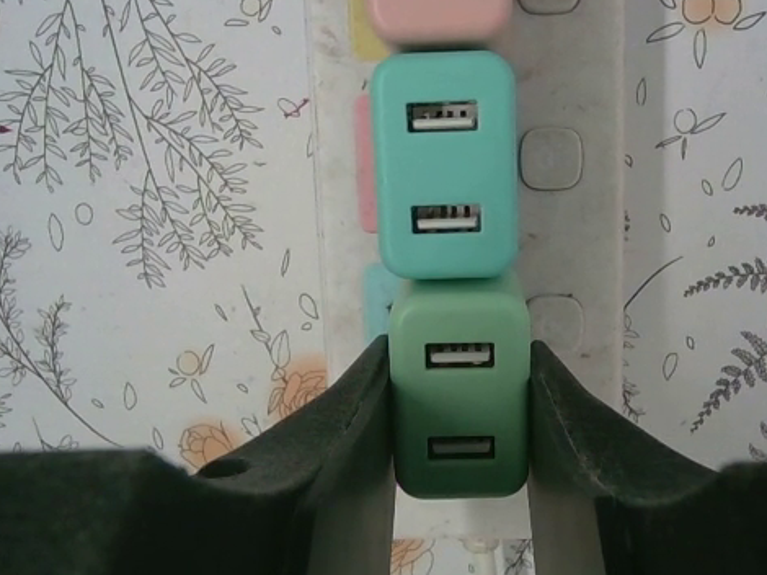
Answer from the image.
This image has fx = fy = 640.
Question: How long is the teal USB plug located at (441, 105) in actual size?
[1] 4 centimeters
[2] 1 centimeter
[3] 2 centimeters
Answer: [1]

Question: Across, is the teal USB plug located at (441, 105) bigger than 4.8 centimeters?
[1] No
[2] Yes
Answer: [1]

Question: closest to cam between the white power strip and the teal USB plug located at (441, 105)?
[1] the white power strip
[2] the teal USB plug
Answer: [2]

